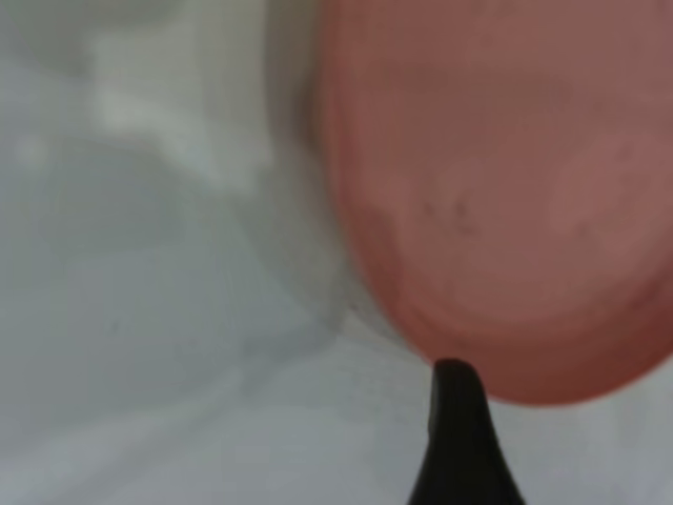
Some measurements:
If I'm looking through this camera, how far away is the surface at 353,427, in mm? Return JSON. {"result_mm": 223}
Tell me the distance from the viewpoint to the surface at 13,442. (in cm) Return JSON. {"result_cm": 17.3}
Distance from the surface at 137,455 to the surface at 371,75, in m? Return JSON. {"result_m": 0.129}
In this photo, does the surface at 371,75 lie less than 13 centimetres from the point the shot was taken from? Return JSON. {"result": false}
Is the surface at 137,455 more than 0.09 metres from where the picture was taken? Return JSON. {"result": true}
